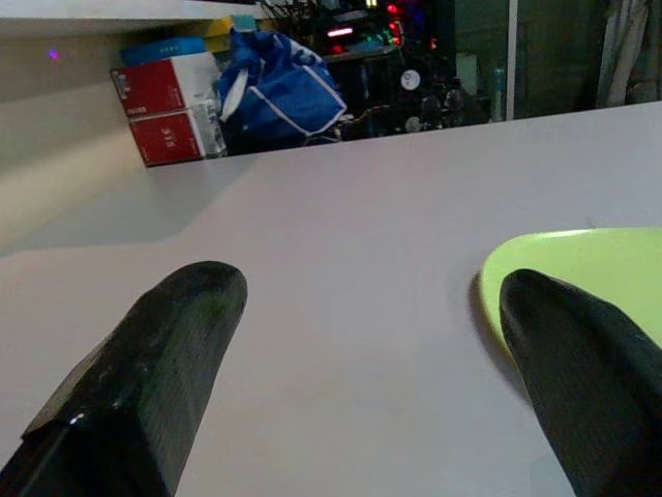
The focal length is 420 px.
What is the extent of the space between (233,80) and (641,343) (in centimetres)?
92.6

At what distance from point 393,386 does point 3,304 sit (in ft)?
1.410

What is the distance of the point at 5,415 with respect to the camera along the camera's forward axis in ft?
0.935

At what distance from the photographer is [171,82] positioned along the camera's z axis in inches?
32.82

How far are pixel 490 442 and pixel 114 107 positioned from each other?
923mm

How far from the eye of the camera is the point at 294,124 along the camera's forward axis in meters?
0.884

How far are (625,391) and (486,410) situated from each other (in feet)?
0.574

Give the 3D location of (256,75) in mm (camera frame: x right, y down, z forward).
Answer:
(-166, -365, 882)

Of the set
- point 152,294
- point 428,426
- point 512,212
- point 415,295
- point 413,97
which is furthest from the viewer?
point 413,97

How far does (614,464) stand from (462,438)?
0.157 m

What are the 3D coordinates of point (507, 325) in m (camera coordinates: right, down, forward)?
(0.042, 0.019, 0.101)

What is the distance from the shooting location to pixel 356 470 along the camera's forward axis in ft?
0.670

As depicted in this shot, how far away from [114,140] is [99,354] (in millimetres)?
921

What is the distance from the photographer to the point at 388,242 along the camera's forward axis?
39.7 cm

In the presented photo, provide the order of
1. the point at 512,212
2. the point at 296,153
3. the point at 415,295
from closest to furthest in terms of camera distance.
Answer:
1. the point at 415,295
2. the point at 512,212
3. the point at 296,153

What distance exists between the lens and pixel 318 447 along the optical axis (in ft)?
0.719

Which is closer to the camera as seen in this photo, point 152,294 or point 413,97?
point 152,294

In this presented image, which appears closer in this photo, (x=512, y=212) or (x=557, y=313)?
(x=557, y=313)

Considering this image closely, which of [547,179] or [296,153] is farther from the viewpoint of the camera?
[296,153]

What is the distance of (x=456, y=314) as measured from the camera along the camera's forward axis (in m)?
0.291

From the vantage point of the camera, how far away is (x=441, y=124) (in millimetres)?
933

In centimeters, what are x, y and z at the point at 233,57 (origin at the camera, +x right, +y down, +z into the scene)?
(-21.2, -39.8, 87.1)

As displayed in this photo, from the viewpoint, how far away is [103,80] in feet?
2.740
